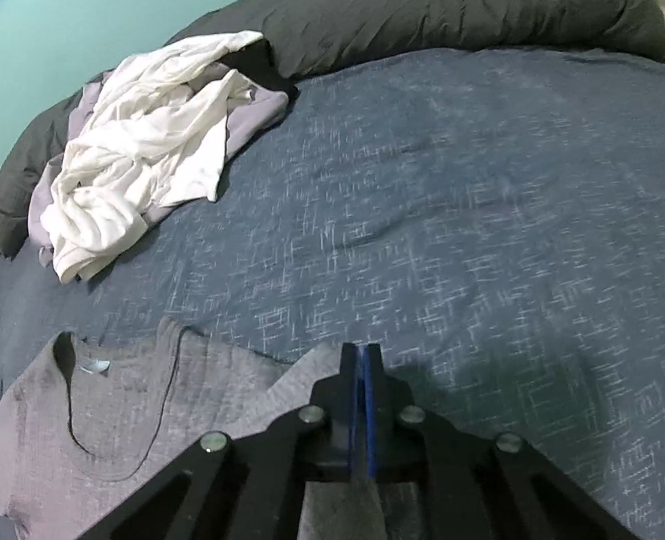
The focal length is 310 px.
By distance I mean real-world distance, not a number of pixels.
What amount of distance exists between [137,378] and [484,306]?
23.4 centimetres

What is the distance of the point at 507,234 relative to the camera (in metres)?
0.18

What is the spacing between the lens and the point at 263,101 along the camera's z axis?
36.4 centimetres

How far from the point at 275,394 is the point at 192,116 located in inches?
14.30

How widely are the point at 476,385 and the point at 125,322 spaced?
281 millimetres

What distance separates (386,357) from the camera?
0.525ft

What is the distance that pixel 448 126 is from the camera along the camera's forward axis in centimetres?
25.9

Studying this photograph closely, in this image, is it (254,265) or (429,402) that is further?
(254,265)

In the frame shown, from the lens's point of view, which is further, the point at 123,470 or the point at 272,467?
the point at 123,470

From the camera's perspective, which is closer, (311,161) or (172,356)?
(172,356)

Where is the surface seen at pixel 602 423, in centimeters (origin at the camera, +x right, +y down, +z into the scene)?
(13.1, 7.7, 9.6)

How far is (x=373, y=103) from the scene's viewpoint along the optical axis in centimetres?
32.0

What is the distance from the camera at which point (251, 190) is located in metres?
0.29

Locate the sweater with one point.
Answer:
(106, 422)

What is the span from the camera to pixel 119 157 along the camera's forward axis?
31.4 cm

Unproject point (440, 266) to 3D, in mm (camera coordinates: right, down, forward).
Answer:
(64, -2, 181)

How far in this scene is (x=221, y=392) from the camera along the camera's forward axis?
0.532ft

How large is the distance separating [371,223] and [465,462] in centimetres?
17.6
